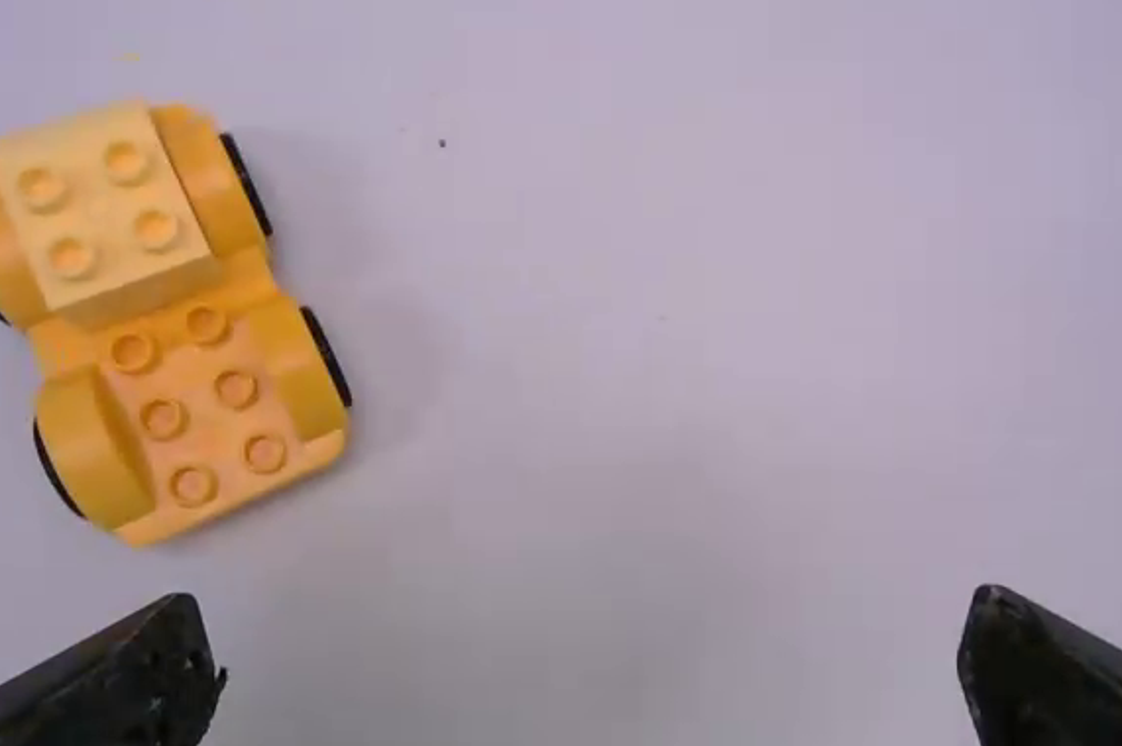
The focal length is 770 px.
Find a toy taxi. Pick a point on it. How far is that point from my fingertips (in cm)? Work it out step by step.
Where the fingertips would meet: at (587, 635), depth ≈ 9.5 cm
Toy taxi: at (148, 315), depth ≈ 16.8 cm
Ahead = object depth − fingertip depth = 16.8 − 9.5 = 7.3 cm
Right of the fingertips ≈ -9.6 cm
Down from the fingertips ≈ -4.3 cm
Total distance = √(ahead² + right² + down²) = √(7.3² + (-9.6)² + (-4.3)²) = 12.8 cm
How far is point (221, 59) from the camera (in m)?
0.210
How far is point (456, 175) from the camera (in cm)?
21.9
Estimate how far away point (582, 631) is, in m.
0.198
